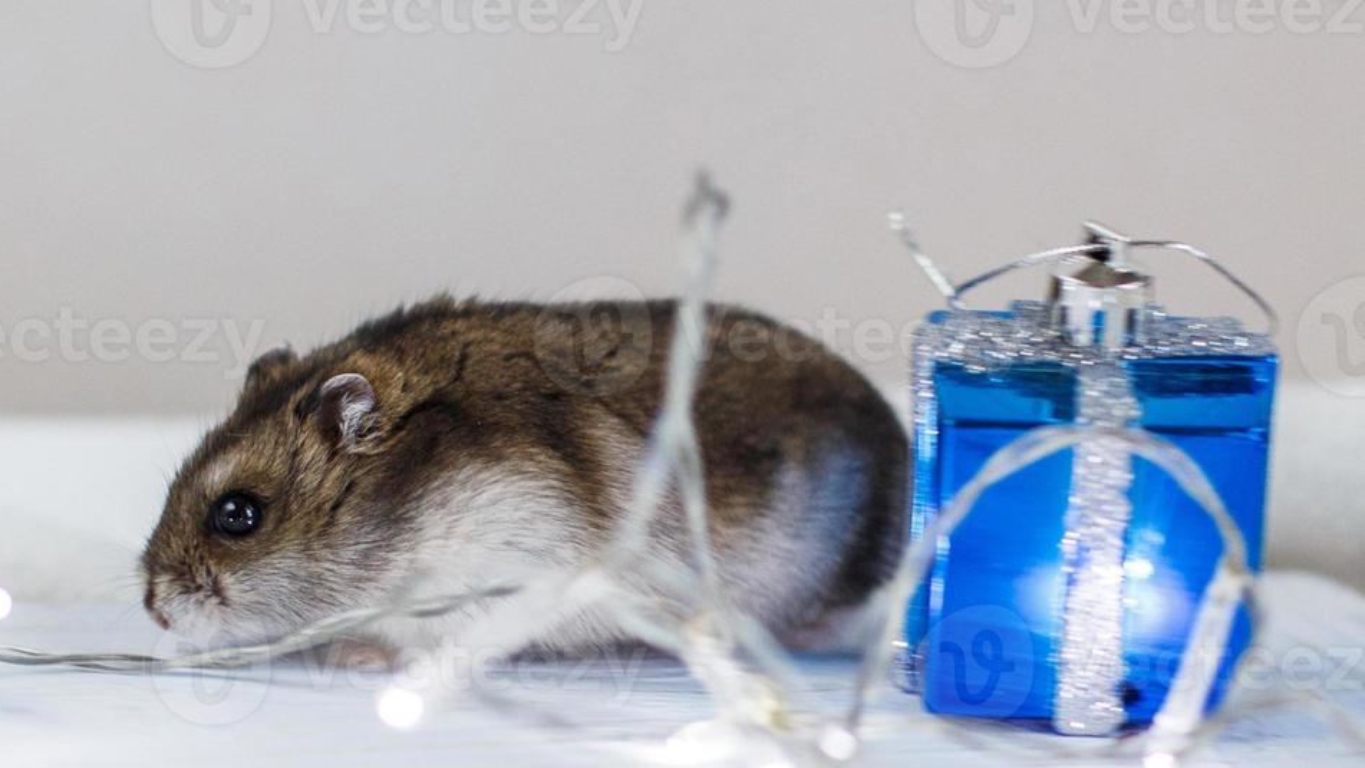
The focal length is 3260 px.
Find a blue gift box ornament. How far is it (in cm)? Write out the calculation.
Position in the image: (1085, 508)
Endpoints: (1031, 719), (1131, 243)
Size in the image = sqrt((1131 - 1031)^2 + (719 - 243)^2) = 486 px
Actual size: about 5.0 cm
Distance = focal length * actual size / size in the image = 3260 * 5.0 / 486 = 33.5 cm
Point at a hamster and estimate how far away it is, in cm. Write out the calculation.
Position in the image: (521, 474)
Endpoints: (167, 500), (907, 442)
Size in the image = sqrt((907 - 167)^2 + (500 - 442)^2) = 742 px
Actual size: about 8.5 cm
Distance = focal length * actual size / size in the image = 3260 * 8.5 / 742 = 37.3 cm
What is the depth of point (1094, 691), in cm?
33.3
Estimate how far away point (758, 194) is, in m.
0.513
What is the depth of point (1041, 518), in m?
0.330
